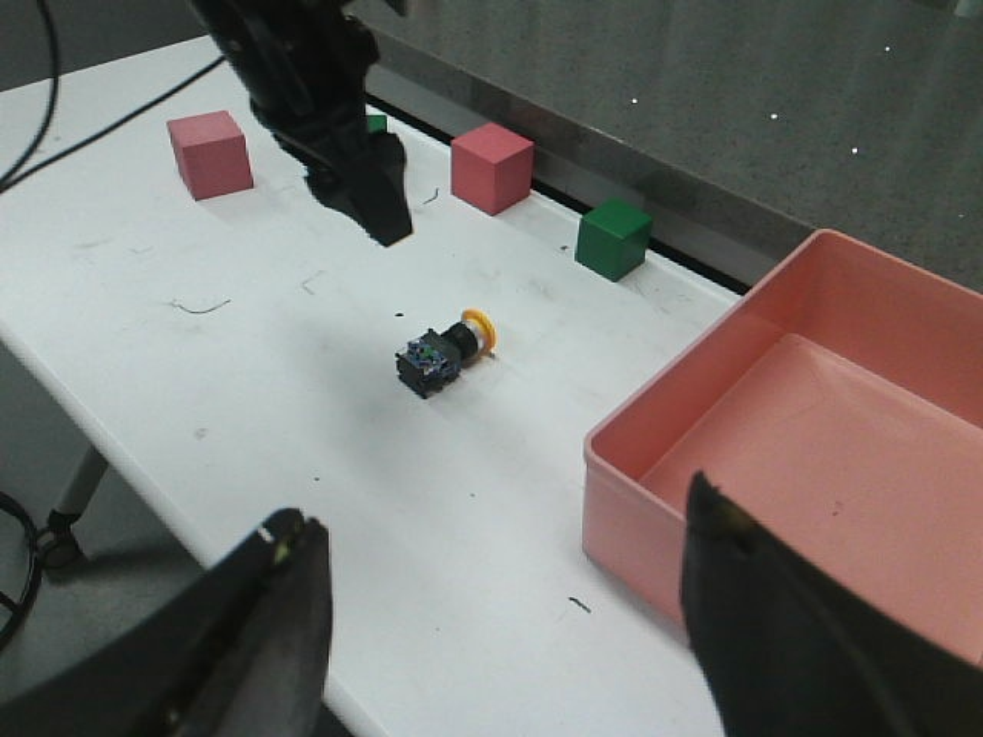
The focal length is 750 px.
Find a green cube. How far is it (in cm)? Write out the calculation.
Location: (612, 238)
Edges: (596, 272), (629, 206)
Apparent size = sqrt((629 - 596)^2 + (272 - 206)^2) = 74 px
Actual size: about 6.6 cm
Depth = focal length * actual size / apparent size = 750 * 6.6 / 74 = 66.9 cm
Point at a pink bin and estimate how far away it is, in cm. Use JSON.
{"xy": [827, 403], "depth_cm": 58.9}
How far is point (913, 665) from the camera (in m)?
0.07
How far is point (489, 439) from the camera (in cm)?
55.4
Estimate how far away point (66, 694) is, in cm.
6.8
